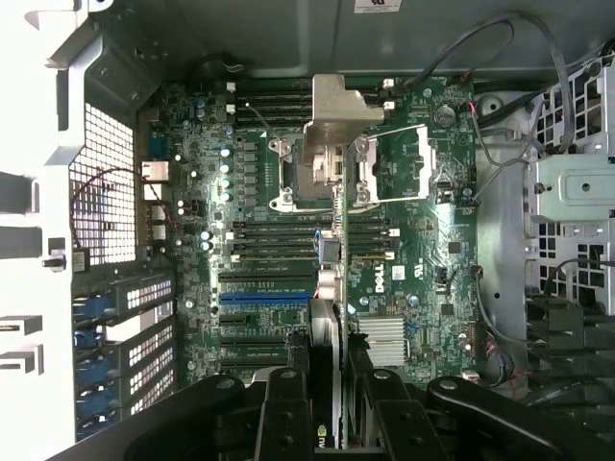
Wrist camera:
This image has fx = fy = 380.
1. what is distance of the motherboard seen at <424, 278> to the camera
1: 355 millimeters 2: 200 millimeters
1
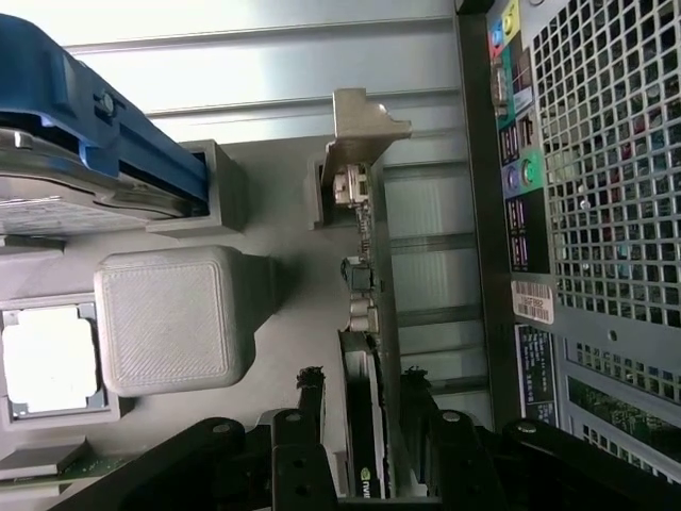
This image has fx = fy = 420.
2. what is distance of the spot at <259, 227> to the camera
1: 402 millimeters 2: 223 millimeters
2
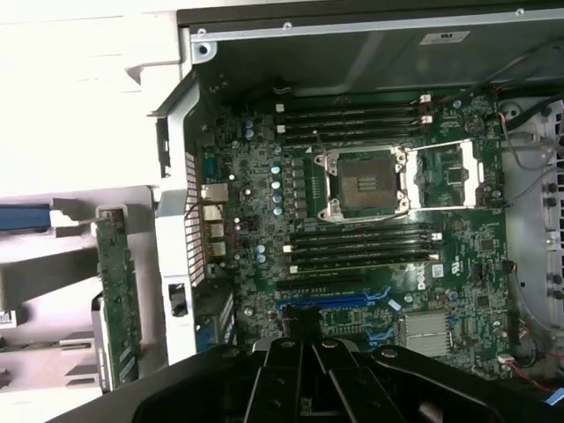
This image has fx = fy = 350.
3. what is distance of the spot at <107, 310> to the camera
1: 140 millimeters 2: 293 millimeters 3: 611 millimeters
2
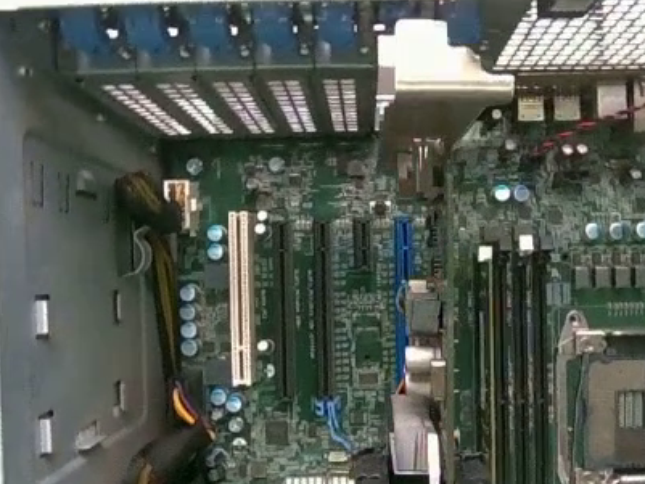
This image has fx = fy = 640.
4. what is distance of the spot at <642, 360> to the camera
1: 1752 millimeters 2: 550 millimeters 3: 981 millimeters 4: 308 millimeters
4
